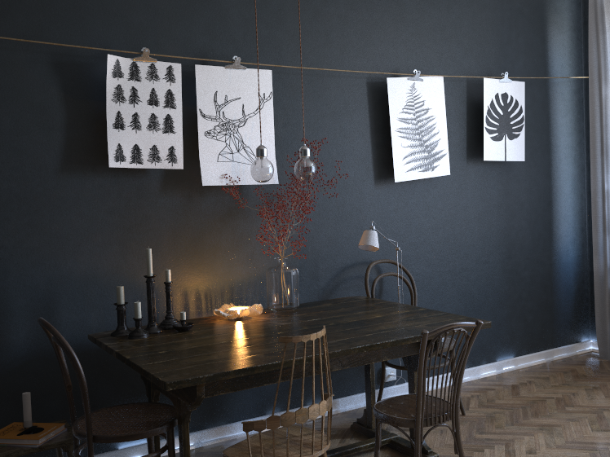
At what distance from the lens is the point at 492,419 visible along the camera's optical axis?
4.18 m

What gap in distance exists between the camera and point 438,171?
471 centimetres

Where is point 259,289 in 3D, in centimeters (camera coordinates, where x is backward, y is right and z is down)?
(-420, -26, 35)

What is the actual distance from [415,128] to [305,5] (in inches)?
40.9

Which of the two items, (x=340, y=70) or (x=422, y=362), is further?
(x=340, y=70)

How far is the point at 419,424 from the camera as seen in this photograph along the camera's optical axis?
120 inches

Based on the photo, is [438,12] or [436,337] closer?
[436,337]

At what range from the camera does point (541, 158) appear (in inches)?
210

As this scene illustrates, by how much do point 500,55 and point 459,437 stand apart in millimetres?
2983

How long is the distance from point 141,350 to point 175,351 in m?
0.16

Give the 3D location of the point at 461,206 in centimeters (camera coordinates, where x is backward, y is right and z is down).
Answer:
(-495, 108, -15)

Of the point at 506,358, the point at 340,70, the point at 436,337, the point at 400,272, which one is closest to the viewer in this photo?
the point at 436,337

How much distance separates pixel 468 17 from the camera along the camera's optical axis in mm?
4925

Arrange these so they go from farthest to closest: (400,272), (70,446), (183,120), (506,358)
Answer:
(506,358) → (400,272) → (183,120) → (70,446)

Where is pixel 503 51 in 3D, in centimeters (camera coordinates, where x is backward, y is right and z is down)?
(-510, 143, -127)

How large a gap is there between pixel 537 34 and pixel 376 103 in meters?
1.60

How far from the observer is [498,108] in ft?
16.2

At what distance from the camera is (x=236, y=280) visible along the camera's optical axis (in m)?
4.12

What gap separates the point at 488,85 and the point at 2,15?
303cm

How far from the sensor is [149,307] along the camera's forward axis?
354cm

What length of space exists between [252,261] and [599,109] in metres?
2.90

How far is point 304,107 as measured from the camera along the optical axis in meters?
4.30

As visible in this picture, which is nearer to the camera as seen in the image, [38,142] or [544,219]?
[38,142]
